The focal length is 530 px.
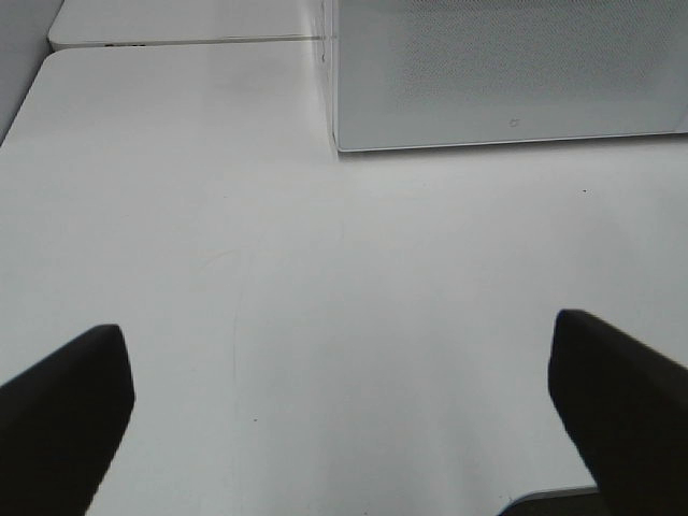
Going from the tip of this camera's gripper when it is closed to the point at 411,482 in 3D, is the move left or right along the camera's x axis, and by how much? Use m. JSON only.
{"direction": "right", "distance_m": 0.044}

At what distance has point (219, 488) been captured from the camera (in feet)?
1.11

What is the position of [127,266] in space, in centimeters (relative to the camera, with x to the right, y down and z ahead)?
(-18.2, 2.7, 45.2)

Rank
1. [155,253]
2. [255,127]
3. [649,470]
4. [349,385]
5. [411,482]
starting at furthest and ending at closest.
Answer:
1. [255,127]
2. [155,253]
3. [349,385]
4. [411,482]
5. [649,470]

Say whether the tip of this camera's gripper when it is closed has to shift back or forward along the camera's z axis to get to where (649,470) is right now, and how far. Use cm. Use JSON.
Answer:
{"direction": "back", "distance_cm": 3.2}

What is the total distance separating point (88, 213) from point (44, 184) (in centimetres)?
6.5

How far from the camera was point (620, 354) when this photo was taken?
0.316 feet

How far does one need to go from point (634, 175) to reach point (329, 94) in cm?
31.1

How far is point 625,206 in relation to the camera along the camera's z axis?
49.8 centimetres

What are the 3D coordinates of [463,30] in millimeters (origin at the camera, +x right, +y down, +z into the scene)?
(102, -170, 446)

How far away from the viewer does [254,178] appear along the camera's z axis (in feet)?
1.72

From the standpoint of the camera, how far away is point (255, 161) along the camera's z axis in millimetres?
540

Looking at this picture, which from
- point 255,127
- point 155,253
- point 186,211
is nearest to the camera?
point 155,253

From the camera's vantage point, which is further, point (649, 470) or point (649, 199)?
point (649, 199)

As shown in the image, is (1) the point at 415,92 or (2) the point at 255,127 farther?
(2) the point at 255,127

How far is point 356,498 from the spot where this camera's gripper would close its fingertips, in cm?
25.1

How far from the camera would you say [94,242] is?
469 mm

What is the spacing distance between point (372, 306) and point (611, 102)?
0.31 metres

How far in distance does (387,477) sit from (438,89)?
0.33m

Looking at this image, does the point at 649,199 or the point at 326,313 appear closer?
the point at 326,313

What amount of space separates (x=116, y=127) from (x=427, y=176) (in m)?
0.34

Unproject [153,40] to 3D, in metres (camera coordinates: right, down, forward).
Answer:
(-0.243, -0.250, 0.688)

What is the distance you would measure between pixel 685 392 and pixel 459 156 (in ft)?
1.56

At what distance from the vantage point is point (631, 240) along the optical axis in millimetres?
471

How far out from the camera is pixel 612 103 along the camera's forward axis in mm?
513

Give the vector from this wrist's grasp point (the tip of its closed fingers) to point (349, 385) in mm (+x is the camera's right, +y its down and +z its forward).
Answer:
(6, 77, 262)

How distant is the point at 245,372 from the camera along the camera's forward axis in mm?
389
